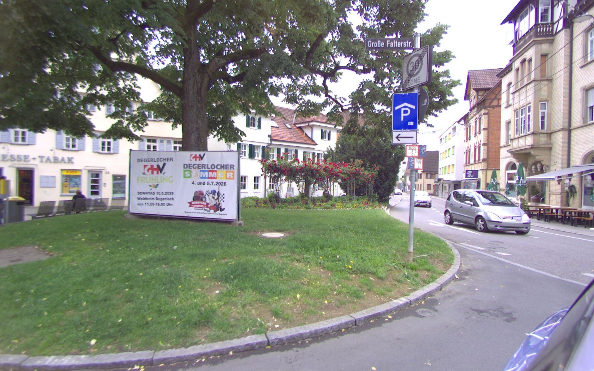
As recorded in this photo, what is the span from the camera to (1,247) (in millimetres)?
5855

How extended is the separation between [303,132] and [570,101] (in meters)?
20.8

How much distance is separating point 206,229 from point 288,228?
2055 millimetres

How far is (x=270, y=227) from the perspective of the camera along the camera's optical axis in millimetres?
7943

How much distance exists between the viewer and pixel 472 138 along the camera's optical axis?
39.8 metres

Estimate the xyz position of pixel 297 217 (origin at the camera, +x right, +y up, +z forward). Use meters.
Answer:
(0.15, -1.12, 9.98)

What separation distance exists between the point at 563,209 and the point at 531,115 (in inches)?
249

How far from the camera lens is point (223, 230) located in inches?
265

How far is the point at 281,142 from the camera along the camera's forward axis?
28.2m

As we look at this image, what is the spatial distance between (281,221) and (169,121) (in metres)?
7.82

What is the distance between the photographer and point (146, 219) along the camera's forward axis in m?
8.50

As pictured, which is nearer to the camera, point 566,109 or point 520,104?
point 566,109

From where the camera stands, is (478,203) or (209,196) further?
(478,203)

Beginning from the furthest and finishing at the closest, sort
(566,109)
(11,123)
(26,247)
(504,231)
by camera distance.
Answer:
(566,109) → (504,231) → (11,123) → (26,247)

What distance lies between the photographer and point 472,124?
40.5 meters

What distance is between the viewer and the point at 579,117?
1790 cm

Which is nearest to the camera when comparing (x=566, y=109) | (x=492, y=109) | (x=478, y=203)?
(x=478, y=203)

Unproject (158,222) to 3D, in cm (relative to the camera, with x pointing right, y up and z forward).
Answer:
(-346, -100, 791)

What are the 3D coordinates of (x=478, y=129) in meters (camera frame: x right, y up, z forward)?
(22.66, 6.13, 37.44)

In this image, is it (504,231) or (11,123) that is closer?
(11,123)

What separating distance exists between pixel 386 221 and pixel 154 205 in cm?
719

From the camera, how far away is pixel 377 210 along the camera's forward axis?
51.3 feet

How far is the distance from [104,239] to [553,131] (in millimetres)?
24838
